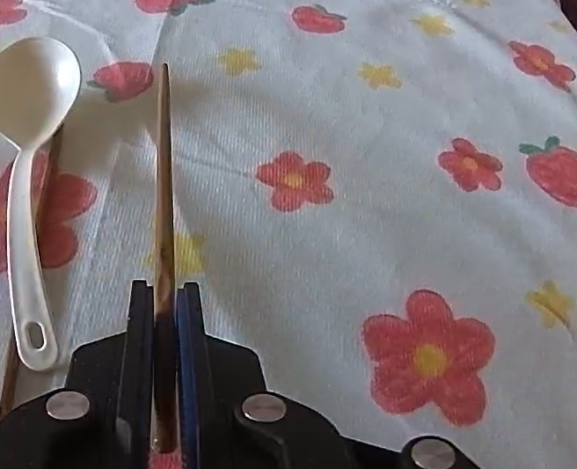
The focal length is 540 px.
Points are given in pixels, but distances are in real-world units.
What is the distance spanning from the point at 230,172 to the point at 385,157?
0.077 meters

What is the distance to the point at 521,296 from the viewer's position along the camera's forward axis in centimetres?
22.2

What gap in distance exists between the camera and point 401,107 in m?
0.286

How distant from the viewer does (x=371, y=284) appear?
0.216 meters

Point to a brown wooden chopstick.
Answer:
(161,181)

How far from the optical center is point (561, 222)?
9.92 inches

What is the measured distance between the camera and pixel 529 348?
8.17 inches

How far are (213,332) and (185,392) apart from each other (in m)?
0.106

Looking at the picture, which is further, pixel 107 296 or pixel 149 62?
pixel 149 62

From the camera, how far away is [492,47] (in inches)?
13.48

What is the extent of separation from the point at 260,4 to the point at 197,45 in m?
0.066

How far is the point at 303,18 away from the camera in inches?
12.98

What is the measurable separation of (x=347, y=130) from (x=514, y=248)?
101mm

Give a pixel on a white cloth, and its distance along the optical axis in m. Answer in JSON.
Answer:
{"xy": [344, 67], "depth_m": 0.302}

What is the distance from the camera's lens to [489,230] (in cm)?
24.2

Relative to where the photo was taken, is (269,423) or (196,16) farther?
(196,16)

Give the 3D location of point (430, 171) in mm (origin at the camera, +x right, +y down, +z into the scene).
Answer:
(71, -29, 260)

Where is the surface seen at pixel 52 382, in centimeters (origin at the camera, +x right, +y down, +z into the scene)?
(-7.9, 5.4, 17.2)

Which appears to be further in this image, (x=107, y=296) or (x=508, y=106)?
(x=508, y=106)
